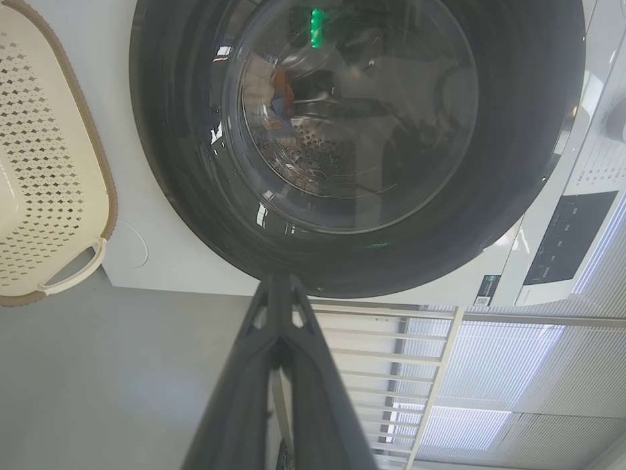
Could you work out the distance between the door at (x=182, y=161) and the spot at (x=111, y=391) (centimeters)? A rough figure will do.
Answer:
53 cm
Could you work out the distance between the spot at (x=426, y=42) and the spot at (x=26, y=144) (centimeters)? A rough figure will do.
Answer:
50 cm
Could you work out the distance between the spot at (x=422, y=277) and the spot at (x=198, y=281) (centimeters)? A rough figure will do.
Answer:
35 cm
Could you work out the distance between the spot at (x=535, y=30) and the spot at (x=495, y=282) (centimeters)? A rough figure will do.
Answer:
34 cm
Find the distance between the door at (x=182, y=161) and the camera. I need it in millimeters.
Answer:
378 mm
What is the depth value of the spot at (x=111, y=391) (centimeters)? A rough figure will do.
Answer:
62 cm
